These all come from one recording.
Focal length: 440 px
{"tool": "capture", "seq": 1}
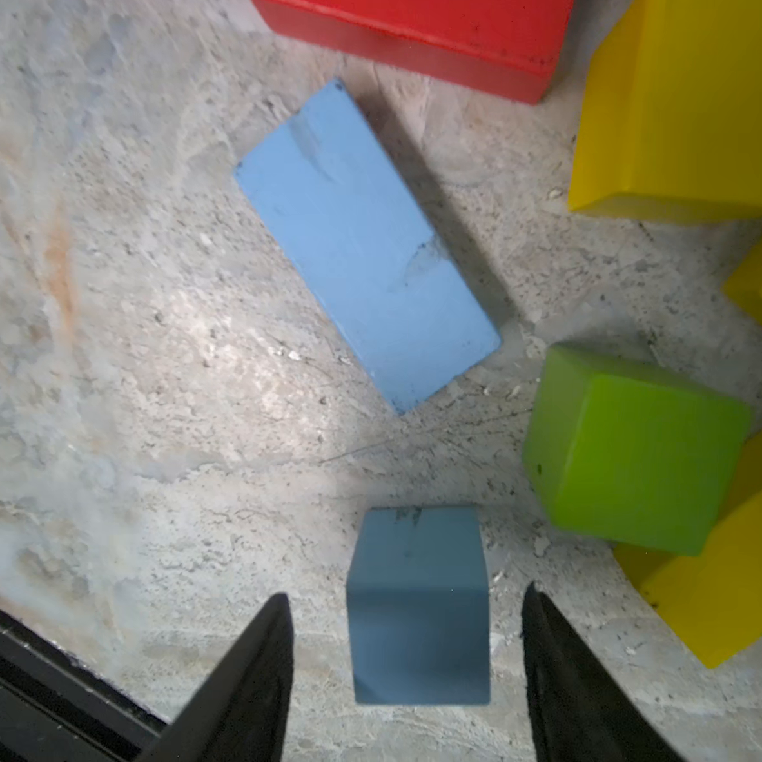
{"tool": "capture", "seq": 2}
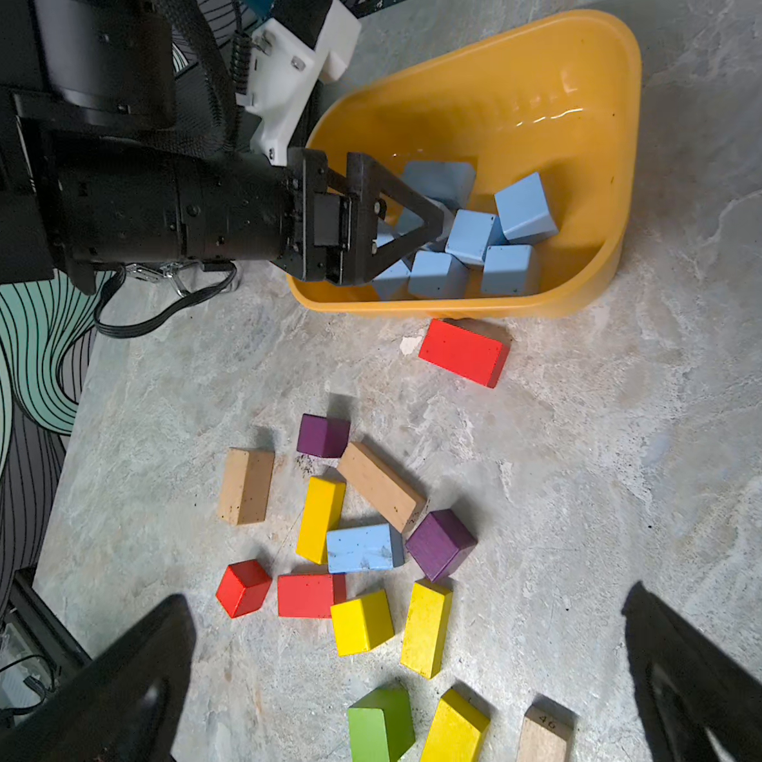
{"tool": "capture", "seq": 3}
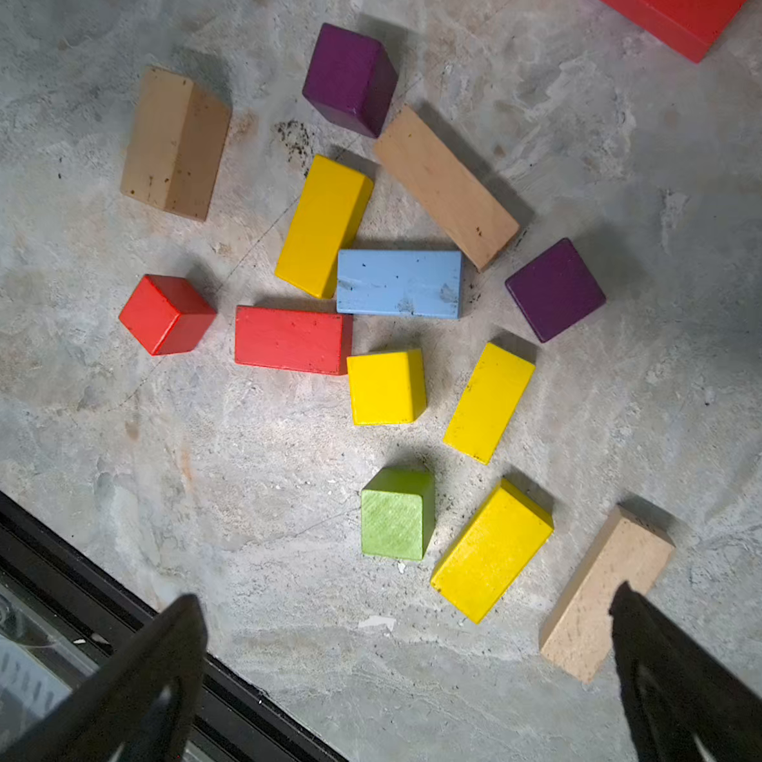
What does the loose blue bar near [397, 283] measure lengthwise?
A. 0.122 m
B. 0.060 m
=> B
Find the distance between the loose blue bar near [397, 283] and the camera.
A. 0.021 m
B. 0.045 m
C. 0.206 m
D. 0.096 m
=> C
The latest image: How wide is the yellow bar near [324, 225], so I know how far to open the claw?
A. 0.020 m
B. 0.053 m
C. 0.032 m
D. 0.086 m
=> C
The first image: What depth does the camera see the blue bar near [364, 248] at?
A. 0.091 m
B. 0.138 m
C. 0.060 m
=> A
